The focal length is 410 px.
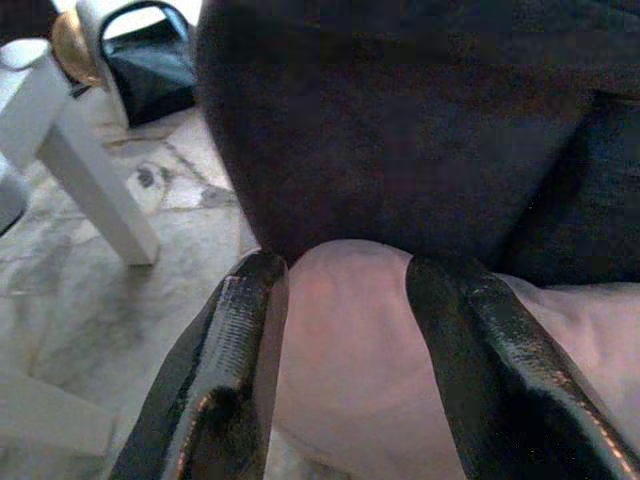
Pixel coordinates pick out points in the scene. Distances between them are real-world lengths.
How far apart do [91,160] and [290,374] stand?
395 mm

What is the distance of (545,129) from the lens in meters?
0.229

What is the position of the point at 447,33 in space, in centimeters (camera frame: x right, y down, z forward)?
(4.6, -7.7, 15.0)

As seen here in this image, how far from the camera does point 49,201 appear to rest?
0.783m

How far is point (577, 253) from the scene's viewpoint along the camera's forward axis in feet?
0.988

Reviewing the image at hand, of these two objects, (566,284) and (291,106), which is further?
(566,284)

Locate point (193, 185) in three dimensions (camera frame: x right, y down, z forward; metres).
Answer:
(-0.259, -0.105, 0.790)

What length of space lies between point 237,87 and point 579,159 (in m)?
0.210

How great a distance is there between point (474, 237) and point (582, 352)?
10.5 cm

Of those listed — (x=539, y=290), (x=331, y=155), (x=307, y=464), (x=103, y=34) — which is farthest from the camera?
(x=103, y=34)

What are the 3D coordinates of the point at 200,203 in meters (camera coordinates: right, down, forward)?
(-0.237, -0.067, 0.764)

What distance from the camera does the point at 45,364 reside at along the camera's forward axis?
23.53 inches

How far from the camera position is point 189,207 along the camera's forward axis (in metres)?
0.760

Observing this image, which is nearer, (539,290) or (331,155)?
(331,155)

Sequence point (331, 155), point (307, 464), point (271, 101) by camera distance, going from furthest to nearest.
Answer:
point (307, 464)
point (331, 155)
point (271, 101)

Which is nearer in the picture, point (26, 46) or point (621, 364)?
point (621, 364)

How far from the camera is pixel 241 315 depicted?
66 mm

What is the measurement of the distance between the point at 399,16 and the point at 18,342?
73.4 cm

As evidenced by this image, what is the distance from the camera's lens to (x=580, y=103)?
216 mm

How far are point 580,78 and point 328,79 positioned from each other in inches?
4.31

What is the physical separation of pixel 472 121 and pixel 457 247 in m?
0.130

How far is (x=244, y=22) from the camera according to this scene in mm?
158

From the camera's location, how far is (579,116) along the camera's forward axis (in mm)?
227
